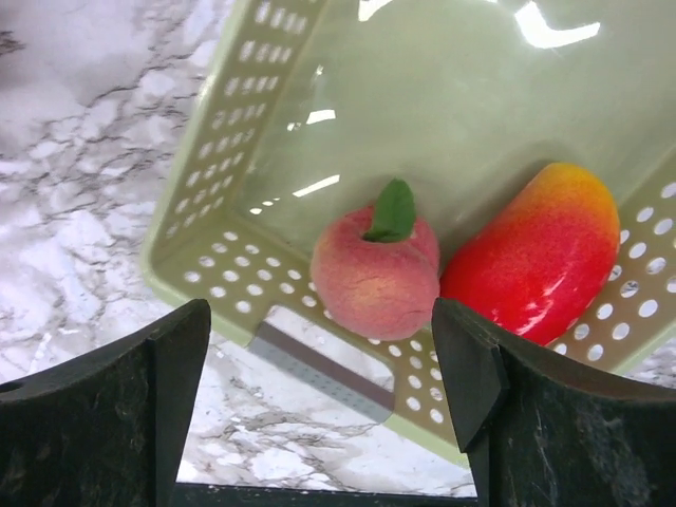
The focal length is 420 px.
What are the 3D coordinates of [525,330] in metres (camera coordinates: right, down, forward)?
(0.090, 0.036, 0.200)

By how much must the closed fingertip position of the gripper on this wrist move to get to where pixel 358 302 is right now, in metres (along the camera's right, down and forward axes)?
(0.016, 0.004, 0.051)

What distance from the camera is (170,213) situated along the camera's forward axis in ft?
0.608

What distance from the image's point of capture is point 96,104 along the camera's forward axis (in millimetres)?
250

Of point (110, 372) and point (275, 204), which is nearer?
point (110, 372)

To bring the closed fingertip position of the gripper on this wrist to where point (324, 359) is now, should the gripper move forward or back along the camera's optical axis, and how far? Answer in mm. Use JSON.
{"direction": "forward", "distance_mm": 62}

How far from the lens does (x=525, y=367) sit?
82mm

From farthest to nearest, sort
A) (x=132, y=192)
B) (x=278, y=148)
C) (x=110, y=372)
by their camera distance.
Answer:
(x=132, y=192)
(x=278, y=148)
(x=110, y=372)

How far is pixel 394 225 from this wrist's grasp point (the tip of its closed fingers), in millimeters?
72

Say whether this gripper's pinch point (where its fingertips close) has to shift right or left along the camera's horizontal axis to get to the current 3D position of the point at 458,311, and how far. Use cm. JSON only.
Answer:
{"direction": "right", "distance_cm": 4.3}

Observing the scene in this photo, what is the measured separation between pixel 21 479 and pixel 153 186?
0.762 feet

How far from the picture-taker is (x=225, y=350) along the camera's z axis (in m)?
0.317

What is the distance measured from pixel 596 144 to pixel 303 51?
161mm

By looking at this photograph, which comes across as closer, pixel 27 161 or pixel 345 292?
pixel 345 292

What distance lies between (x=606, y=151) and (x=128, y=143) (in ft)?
0.903

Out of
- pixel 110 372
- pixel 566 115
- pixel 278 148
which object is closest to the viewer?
pixel 110 372

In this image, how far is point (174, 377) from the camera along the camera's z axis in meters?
0.115

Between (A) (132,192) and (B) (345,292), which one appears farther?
(A) (132,192)

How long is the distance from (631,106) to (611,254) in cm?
7.8

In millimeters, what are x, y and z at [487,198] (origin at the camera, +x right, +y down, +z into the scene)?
(84, -33, 235)

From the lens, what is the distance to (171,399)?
0.112m

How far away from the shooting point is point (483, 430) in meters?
0.100

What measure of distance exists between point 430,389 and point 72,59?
0.283 m

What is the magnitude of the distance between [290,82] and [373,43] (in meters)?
0.049

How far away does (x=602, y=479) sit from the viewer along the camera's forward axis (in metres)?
0.060

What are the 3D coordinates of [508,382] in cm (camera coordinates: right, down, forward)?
(3.5, 2.6, 8.6)

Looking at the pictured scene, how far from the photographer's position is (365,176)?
24.1 centimetres
